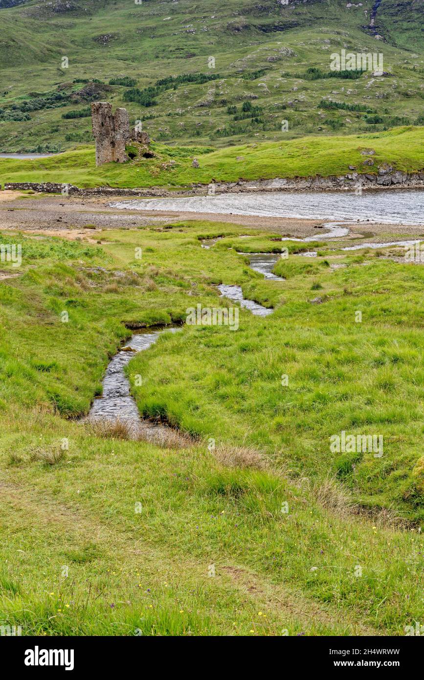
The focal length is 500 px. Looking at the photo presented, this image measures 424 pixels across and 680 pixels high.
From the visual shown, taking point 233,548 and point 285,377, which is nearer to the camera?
point 233,548

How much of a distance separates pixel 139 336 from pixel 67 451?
16.1 m

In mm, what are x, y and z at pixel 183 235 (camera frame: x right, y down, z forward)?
(-3615, -13371, 63250)

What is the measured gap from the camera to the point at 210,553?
8.80 m

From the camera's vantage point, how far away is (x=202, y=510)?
10.2 m

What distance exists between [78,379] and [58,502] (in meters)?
10.8

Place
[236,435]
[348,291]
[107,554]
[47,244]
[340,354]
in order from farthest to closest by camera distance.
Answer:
[47,244] > [348,291] > [340,354] > [236,435] > [107,554]

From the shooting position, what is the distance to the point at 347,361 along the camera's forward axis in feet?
61.7

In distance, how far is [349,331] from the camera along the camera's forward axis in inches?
896

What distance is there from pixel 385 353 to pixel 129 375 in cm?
1106

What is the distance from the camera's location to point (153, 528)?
9586mm

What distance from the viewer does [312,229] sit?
7069 centimetres

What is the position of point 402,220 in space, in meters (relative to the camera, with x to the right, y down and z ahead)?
(29.72, -18.55, 77.31)

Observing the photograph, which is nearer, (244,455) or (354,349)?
(244,455)

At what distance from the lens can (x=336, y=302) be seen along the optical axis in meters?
30.4

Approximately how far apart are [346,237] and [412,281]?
33.8 meters

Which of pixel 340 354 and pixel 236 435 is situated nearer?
pixel 236 435

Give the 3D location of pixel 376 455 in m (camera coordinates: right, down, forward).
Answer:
(4.35, 3.06, 13.11)

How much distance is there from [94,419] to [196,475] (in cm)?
759

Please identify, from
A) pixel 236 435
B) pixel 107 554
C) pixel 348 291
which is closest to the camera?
pixel 107 554

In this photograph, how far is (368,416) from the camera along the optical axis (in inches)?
579

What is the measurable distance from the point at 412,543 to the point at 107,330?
21.6 m

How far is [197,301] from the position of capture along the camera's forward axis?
3422 centimetres
